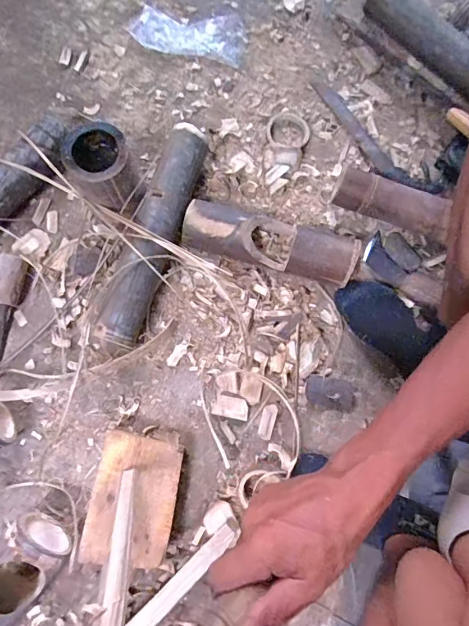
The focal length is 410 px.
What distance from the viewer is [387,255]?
0.681 meters

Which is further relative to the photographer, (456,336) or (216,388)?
(216,388)

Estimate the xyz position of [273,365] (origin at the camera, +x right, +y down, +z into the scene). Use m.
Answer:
(0.063, 0.083, 0.646)

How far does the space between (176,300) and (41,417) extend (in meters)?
0.275

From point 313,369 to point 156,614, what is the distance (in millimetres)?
419

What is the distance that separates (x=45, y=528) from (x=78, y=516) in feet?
0.143

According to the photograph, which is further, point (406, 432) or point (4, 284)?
point (4, 284)

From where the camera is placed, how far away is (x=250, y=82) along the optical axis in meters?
0.762

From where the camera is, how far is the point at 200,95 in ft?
2.462

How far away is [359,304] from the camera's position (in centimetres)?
65.8

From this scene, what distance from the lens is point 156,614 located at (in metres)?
0.576

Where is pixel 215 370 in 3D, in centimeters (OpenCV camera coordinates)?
(-3.0, 9.2, 64.3)

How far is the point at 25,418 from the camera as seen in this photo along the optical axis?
0.633m

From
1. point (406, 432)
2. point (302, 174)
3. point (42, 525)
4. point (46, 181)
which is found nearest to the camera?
point (406, 432)

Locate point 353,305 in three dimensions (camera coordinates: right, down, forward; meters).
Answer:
(0.193, -0.012, 0.658)

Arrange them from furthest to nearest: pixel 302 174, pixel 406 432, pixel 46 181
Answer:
pixel 302 174 → pixel 46 181 → pixel 406 432

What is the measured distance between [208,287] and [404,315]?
1.049 ft

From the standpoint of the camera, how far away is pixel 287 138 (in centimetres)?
73.5

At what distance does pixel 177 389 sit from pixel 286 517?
0.363 meters

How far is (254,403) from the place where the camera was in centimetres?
63.0

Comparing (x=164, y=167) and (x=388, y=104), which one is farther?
(x=388, y=104)

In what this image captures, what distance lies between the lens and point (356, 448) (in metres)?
0.334

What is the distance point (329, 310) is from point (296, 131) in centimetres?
33.6
